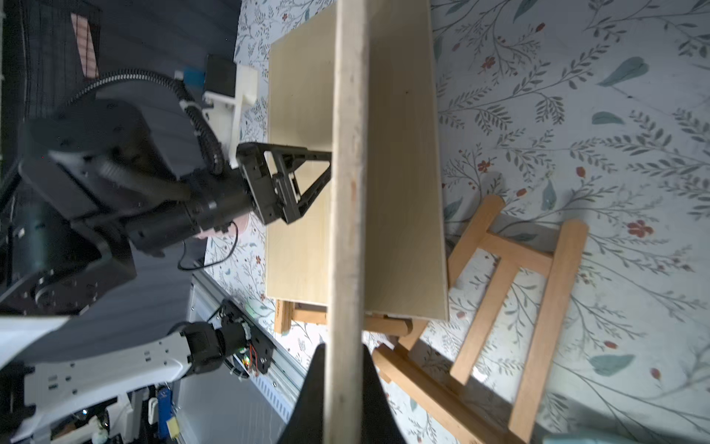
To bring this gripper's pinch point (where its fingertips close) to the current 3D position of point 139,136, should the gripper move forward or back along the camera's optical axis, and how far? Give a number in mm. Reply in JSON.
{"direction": "forward", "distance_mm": 84}

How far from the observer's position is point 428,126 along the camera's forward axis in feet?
0.968

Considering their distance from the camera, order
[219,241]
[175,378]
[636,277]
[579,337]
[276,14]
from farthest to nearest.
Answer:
[219,241], [276,14], [175,378], [579,337], [636,277]

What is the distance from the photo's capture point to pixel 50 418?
0.312 m

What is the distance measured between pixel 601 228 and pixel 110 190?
1.361 ft

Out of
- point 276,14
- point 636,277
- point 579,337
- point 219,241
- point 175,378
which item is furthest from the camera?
point 219,241

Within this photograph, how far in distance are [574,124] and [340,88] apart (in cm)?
29.7

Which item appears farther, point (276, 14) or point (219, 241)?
point (219, 241)

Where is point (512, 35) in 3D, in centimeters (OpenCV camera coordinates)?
(18.8, -18.9, 27.7)

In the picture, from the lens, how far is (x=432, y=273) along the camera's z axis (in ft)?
0.946

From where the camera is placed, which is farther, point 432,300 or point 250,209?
point 432,300

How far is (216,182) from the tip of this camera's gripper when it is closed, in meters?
0.208

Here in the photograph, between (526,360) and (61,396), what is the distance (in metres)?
0.559

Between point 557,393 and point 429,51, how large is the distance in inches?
14.81

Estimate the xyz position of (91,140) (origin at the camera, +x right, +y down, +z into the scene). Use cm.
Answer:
(-16.9, -4.9, 16.7)

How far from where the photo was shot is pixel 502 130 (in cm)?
28.3

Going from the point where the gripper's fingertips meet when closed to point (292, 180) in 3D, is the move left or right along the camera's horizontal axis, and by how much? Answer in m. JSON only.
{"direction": "left", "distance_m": 0.052}

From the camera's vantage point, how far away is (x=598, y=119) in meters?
0.237

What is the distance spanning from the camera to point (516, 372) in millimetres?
276

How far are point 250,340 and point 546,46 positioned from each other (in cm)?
67.6

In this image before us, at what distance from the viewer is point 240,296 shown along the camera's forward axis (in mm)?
614

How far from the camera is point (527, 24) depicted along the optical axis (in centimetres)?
26.9

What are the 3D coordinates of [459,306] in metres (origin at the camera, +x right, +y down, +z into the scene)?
(0.145, 0.103, 0.312)

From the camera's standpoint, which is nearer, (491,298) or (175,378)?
(491,298)

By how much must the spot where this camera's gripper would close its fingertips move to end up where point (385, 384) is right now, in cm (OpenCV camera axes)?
(6.2, 18.4, 28.0)

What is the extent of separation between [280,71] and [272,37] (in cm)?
13.8

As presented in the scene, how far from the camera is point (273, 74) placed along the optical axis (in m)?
0.472
